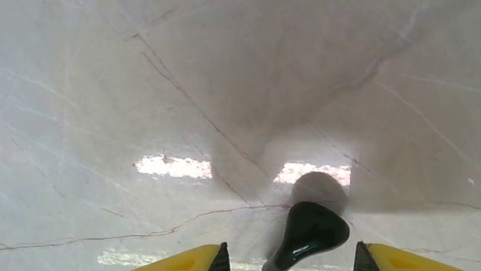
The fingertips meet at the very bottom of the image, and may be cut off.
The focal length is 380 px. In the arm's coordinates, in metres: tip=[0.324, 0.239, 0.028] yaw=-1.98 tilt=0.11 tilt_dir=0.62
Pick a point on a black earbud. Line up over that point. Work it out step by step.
Black earbud: pixel (309, 233)
Spot straight below the gripper: (292, 253)
Offset right in the picture: about 0.005 m
Offset up in the picture: about 0.004 m
Picture right, in the arm's axes = (cos(yaw), sin(yaw)) = (cos(-1.98), sin(-1.98)) = (-0.398, -0.917)
Picture up, in the arm's axes = (-sin(yaw), cos(yaw)) = (0.917, -0.398)
Move = offset right * picture right + offset up * picture up = 0.005 * (-0.398, -0.917) + 0.004 * (0.917, -0.398) = (0.002, -0.006) m
Goal = tip + move = (0.324, 0.239) + (0.002, -0.006) = (0.326, 0.233) m
Distance to move = sqrt(0.002^2 + (-0.006)^2) = 0.006 m
Already lined up (within 0.02 m)? 0.006 < 0.02, so yes
